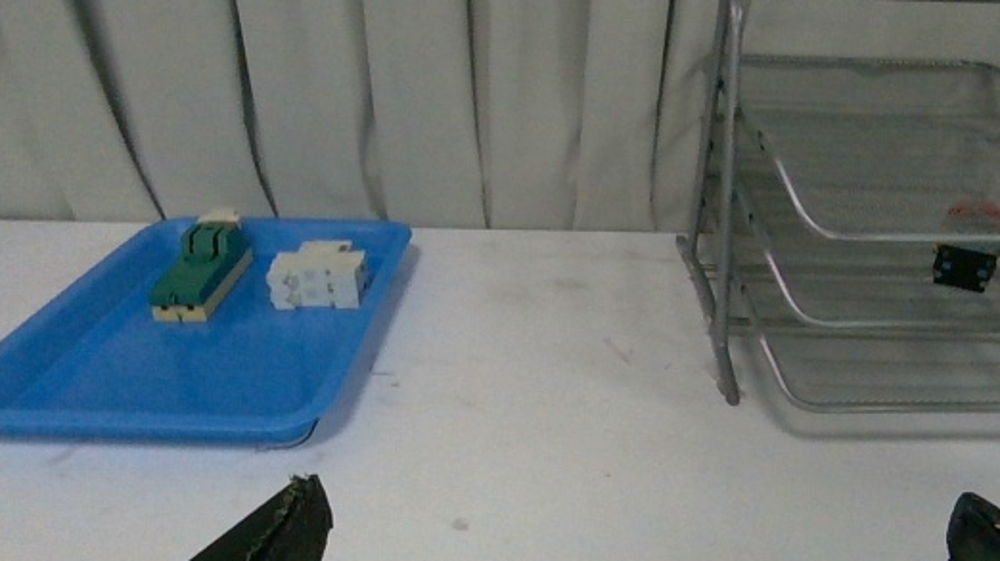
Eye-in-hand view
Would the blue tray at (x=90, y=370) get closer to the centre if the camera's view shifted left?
yes
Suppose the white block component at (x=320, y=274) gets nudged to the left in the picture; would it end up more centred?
no
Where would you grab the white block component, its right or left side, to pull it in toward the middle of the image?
right
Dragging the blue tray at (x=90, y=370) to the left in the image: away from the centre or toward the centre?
away from the centre
